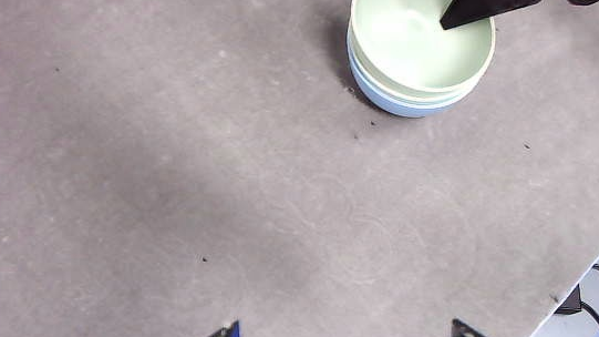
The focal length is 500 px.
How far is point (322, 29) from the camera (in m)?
0.548
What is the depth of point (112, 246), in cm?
44.2
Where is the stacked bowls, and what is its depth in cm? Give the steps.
Pixel: (410, 47)
Opposite edges: (347, 43), (494, 43)
Apparent span = 494 − 347 = 147 px
True span ≈ 13.7 cm
Depth = focal length × true span ÷ apparent span = 500 × 13.7 ÷ 147 = 46.6 cm
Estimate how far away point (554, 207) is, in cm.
51.6
